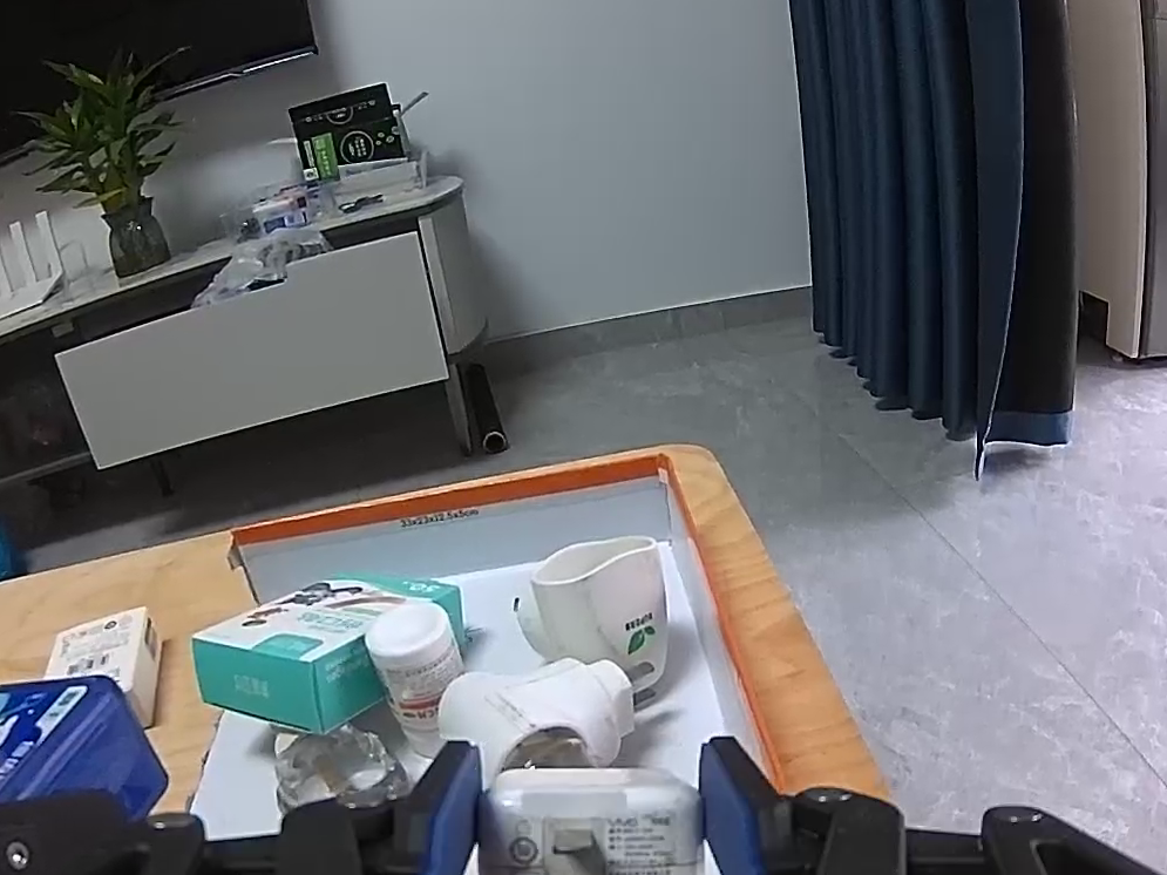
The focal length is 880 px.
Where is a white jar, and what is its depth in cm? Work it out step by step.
Pixel: (413, 641)
Edges: (386, 692), (461, 660)
Apparent size = √((461 - 386)² + (692 - 660)²) = 82 px
True size ≈ 3.1 cm
Depth = focal length × true size / apparent size = 880 × 3.1 / 82 = 33.3 cm
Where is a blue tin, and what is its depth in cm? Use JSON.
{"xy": [22, 741], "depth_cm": 15.9}
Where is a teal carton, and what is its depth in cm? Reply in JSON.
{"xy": [283, 662], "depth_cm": 30.7}
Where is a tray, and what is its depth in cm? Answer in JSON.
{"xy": [484, 535], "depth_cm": 44.0}
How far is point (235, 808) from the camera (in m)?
0.327
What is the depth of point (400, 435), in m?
1.619
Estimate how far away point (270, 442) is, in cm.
169.4
